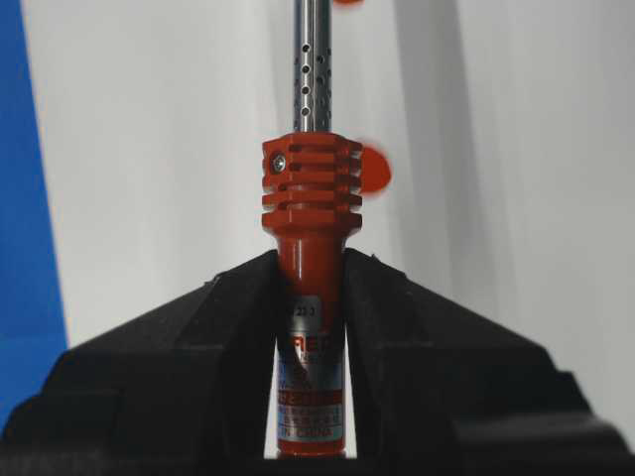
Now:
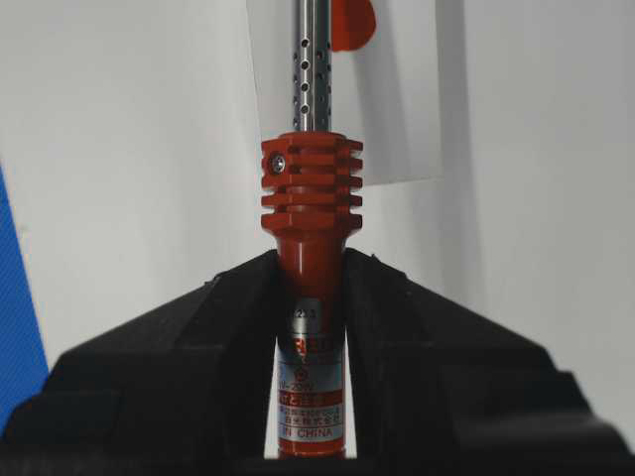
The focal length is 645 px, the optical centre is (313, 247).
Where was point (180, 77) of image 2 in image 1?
[223, 221]
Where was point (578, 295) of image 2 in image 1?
hidden
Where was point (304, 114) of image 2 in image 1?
moved
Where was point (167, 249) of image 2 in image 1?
hidden
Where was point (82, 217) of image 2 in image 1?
hidden
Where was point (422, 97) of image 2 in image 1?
[435, 238]
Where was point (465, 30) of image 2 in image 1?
[472, 179]
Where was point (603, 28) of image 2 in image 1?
[595, 176]
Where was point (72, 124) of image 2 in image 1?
[129, 261]
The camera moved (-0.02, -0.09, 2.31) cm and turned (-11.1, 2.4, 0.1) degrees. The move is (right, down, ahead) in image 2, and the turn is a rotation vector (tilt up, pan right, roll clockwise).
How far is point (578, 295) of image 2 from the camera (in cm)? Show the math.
Same point in image 1: hidden, so can't triangulate
Depth ≈ 22.6 cm
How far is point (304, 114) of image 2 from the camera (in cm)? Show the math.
Same point in image 1: it moved, so can't triangulate
Depth ≈ 15.4 cm
